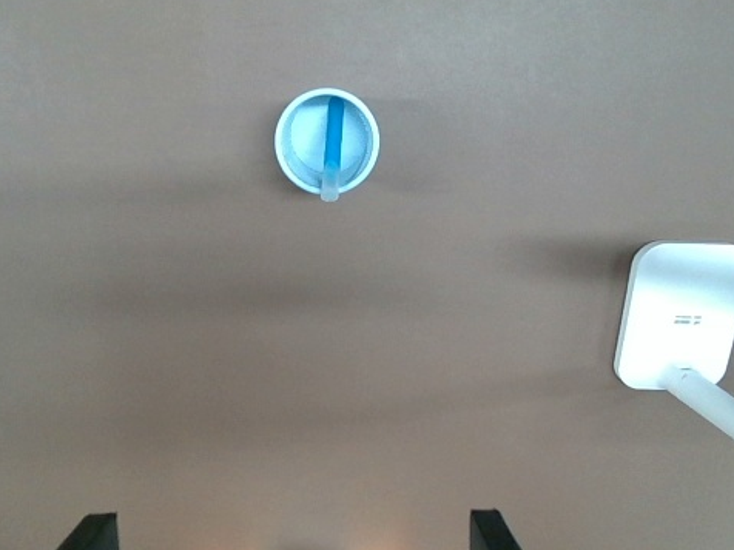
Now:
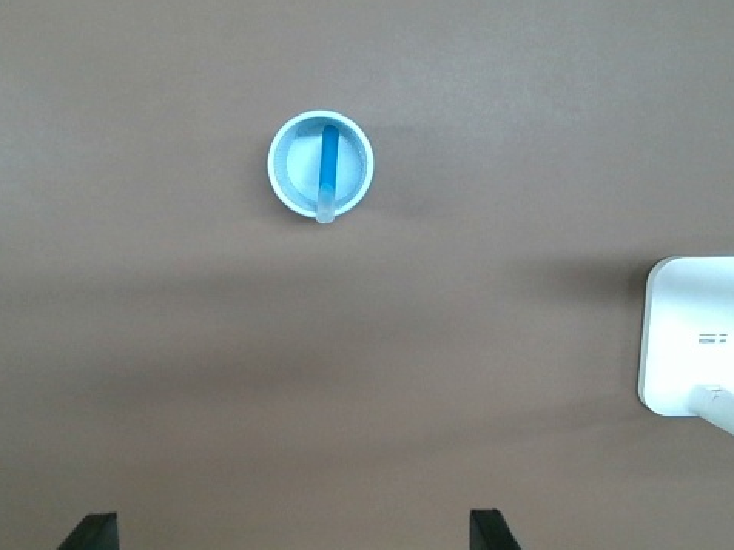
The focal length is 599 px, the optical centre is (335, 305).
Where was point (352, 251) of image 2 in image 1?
[351, 222]
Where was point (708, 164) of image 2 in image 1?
[701, 153]
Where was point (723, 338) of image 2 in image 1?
[698, 320]
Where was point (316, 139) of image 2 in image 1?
[321, 112]
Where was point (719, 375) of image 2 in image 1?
[690, 354]
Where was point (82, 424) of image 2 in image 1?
[83, 376]
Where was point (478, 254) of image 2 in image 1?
[473, 230]
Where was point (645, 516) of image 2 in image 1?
[609, 477]
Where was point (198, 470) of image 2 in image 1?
[194, 422]
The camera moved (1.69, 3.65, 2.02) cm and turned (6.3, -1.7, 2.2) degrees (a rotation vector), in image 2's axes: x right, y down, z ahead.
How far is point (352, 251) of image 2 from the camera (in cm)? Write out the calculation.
Match in image 1: (351, 222)
Lens distortion: small
With the camera's turn undone = (351, 222) rotated by (-6.3, 1.7, -2.2) degrees = (367, 287)
Parallax in y = 287 − 251 = 36 px
Pixels from centre = 287 − 305 = -18 px
Depth = (focal length × move down − pixels from centre × move ahead) ÷ parallax = (599 × 3.65 − (-18) × 2.02) ÷ 36 = (2186.35 − (-36.36)) ÷ 36 = 2222.71 ÷ 36 = 61.7 cm
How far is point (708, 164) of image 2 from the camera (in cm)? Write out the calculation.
Match in image 1: (701, 153)
Lens distortion: small
With the camera's turn undone = (701, 153) rotated by (-6.3, 1.7, -2.2) degrees = (712, 205)
Parallax in y = 205 − 164 = 41 px
Pixels from centre = 205 − 305 = -100 px
Depth = (focal length × move down − pixels from centre × move ahead) ÷ parallax = (599 × 3.65 − (-100) × 2.02) ÷ 41 = (2186.35 − (-202)) ÷ 41 = 2388.35 ÷ 41 = 58.3 cm
